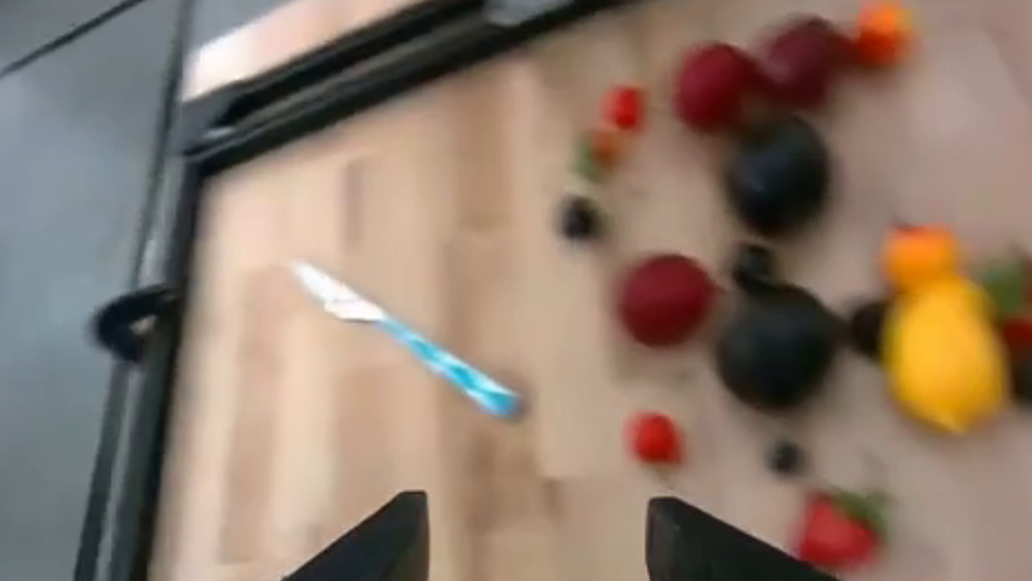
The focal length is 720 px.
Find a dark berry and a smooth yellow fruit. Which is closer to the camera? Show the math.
Dark berry: at (757, 266), depth ≈ 35.5 cm
Smooth yellow fruit: at (944, 355), depth ≈ 29.1 cm
Depths: 29.1 < 35.5
Answer: smooth yellow fruit
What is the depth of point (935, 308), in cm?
30.0
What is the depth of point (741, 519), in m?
0.329
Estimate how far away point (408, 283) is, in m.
0.470
